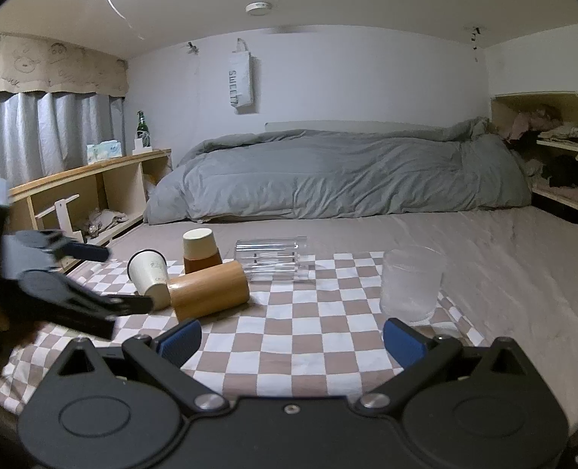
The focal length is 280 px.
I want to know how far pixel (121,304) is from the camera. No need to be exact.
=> It's roughly 19 centimetres from the lens.
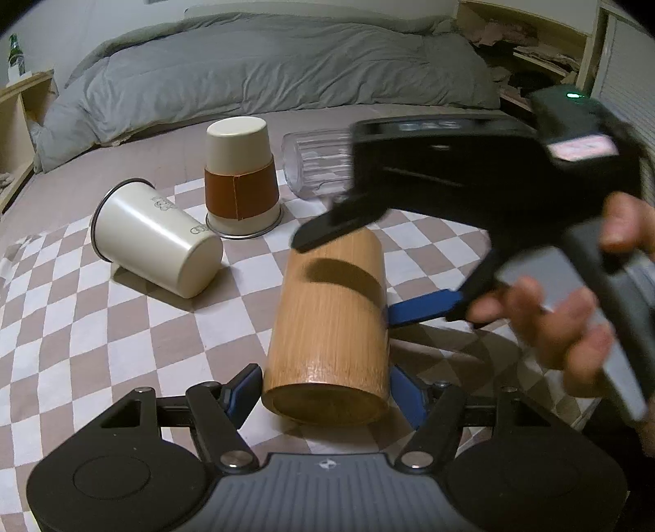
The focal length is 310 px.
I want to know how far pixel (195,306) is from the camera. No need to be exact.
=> It's roughly 23 centimetres from the lens.
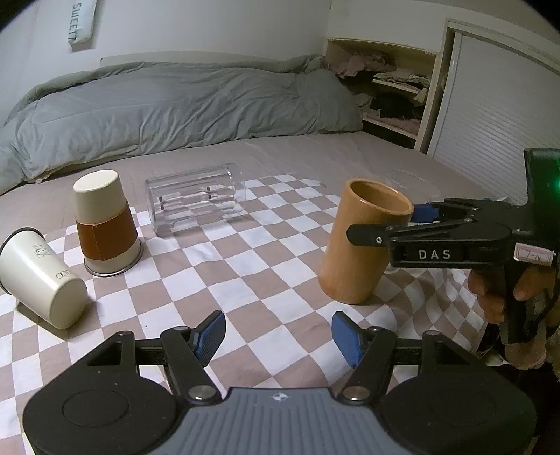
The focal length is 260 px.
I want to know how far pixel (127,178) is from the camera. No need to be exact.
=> It's roughly 64 centimetres from the lens.
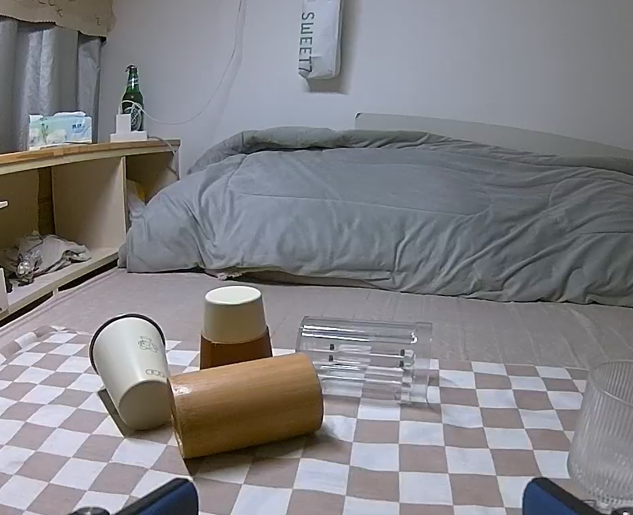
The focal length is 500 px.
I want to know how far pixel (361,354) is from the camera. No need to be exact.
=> It's roughly 49 centimetres from the lens.
